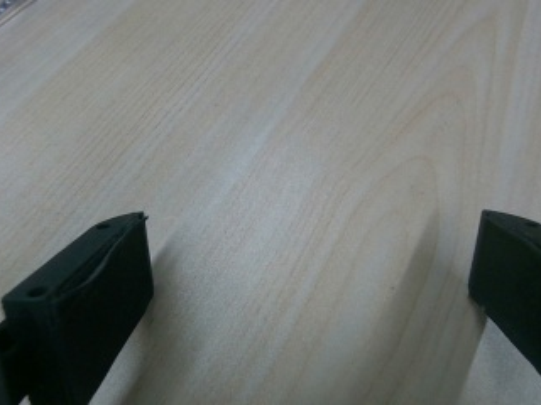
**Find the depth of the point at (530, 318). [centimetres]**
6.8 cm

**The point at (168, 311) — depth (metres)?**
0.099 m

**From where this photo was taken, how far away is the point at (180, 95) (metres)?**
0.133 m

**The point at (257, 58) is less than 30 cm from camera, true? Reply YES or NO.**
YES

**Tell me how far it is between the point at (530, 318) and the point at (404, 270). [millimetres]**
37 mm

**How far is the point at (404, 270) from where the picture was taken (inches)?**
4.0 in

